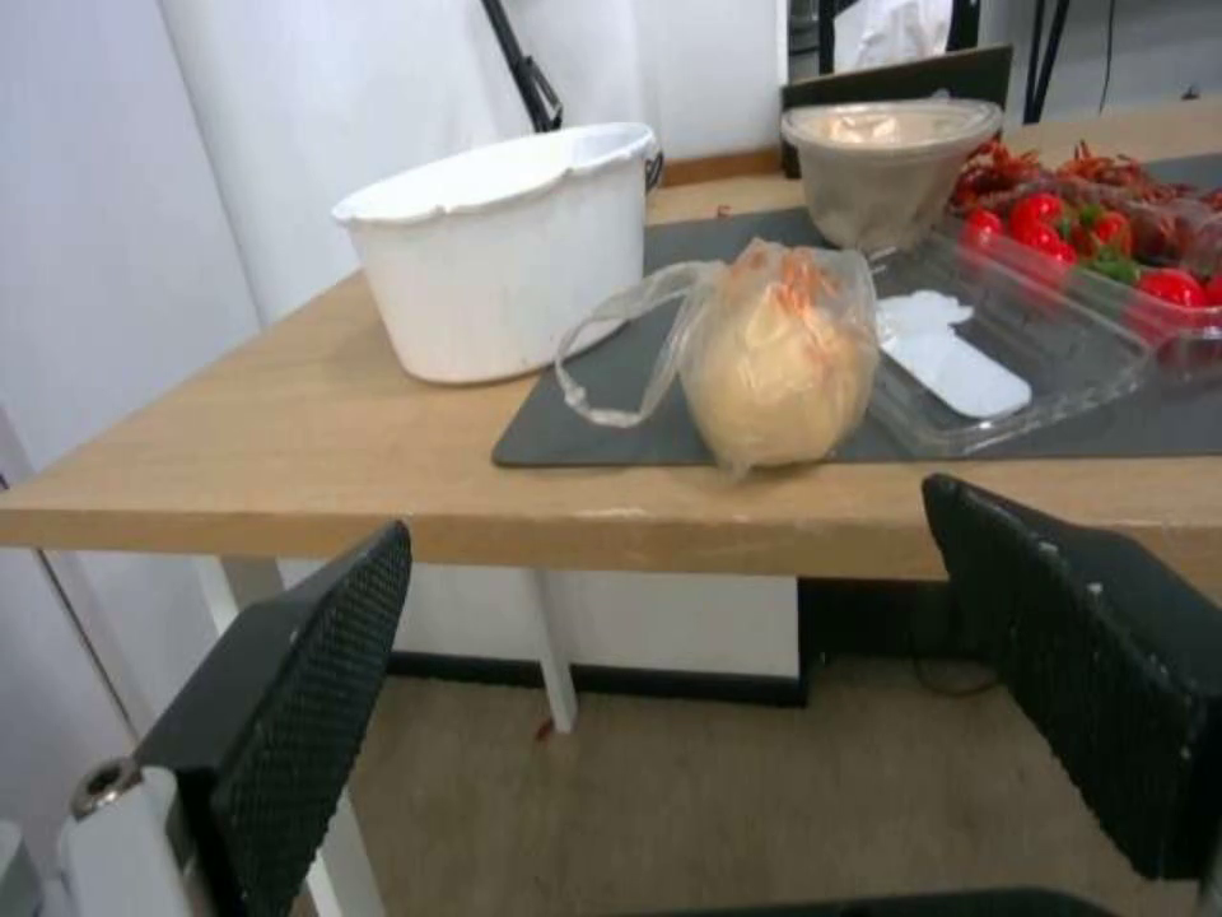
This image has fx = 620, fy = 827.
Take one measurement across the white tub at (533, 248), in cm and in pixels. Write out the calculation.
Real size ≈ 18.3 cm
Edges: (377, 301), (643, 212)
Apparent size = √((643 - 377)² + (301 - 212)²) = 280 px
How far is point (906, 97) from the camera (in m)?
0.657
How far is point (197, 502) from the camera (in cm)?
36.2
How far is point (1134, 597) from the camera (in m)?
0.076
